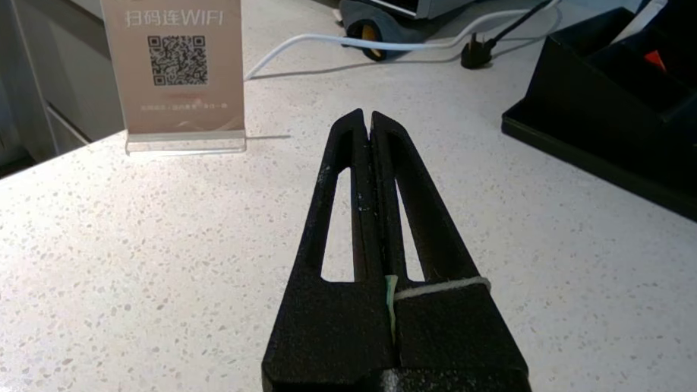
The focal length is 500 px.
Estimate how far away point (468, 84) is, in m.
0.552
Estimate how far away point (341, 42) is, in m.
0.565
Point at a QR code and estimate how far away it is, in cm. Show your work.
Position in the image: (177, 52)
Endpoints: (150, 60), (206, 60)
Size in the image = 206 − 150 = 56 px
Physical size ≈ 4.3 cm
Depth = focal length × physical size ÷ size in the image = 500 × 4.3 ÷ 56 = 38.4 cm
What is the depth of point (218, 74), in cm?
40.3
